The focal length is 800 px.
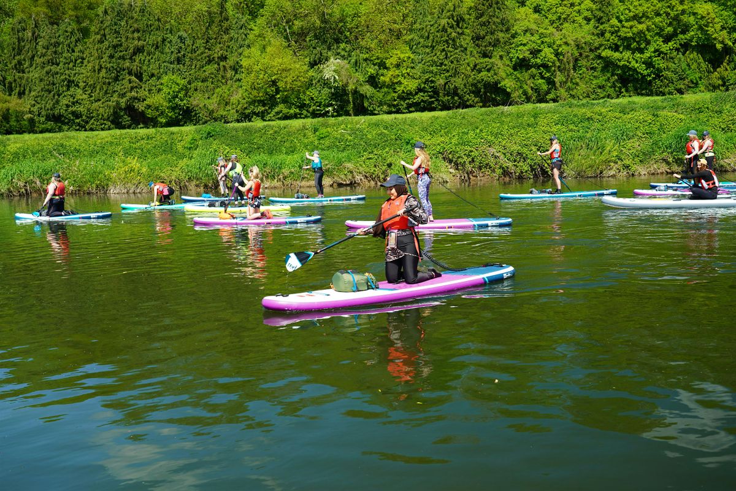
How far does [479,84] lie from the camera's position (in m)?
48.0

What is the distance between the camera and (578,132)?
1444 inches

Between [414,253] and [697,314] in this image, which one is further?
[414,253]

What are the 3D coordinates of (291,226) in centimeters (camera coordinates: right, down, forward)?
(-198, -50, 2066)

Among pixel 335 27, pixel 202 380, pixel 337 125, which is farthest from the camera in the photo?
pixel 335 27

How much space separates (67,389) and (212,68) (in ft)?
159

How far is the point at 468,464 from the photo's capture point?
5551 millimetres

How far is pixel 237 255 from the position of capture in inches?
623

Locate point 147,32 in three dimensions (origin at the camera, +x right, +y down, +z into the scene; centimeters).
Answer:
(-1556, -1500, 5616)

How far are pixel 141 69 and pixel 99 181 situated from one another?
18.7 meters

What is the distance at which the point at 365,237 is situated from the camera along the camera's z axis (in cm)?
1778

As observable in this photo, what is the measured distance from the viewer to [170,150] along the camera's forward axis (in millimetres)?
44188

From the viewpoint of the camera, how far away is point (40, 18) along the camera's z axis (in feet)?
194

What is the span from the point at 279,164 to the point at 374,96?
614 inches

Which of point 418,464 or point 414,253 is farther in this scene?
point 414,253

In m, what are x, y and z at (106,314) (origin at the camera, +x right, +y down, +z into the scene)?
(-3.54, 0.93, 10.77)

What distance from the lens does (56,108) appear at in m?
53.8

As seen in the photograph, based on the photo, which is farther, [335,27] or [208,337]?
[335,27]

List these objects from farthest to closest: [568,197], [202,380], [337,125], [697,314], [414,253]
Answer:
[337,125], [568,197], [414,253], [697,314], [202,380]

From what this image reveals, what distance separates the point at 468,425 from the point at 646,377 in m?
1.91

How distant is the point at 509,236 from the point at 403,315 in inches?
278

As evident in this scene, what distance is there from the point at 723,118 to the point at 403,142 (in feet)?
48.5

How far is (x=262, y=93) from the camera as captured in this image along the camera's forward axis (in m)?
49.7
